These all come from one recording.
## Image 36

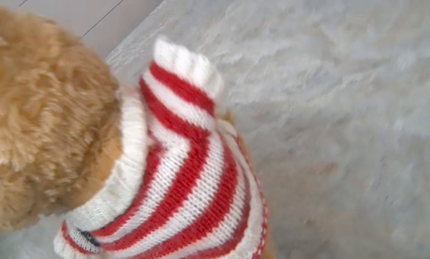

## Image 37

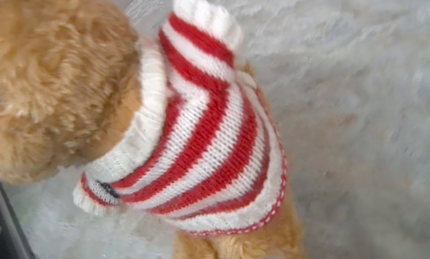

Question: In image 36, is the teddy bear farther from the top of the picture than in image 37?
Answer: Yes

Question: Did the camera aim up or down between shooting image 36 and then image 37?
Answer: Down

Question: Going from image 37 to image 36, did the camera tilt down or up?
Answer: Up

